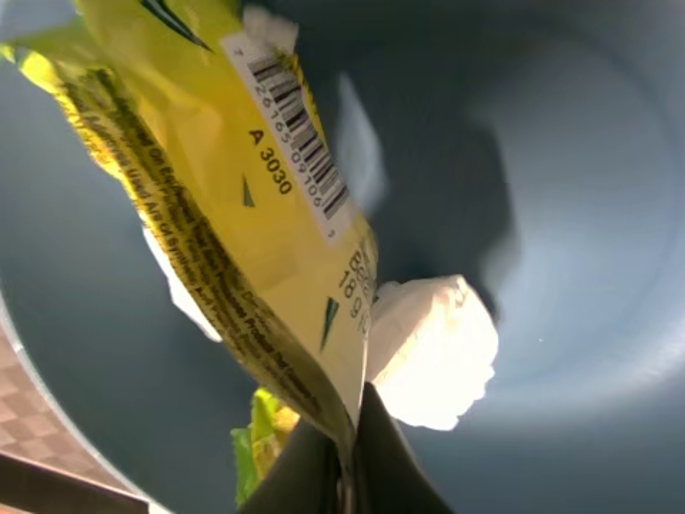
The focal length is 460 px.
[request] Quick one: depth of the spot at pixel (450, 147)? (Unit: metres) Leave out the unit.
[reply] 0.119
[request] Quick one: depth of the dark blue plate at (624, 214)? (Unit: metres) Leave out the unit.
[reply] 0.123
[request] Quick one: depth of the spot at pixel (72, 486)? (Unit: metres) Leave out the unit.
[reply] 0.213
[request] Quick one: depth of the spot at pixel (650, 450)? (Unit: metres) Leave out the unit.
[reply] 0.138
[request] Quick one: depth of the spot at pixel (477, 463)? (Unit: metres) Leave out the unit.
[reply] 0.159
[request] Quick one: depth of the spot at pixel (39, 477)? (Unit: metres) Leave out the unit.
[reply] 0.211
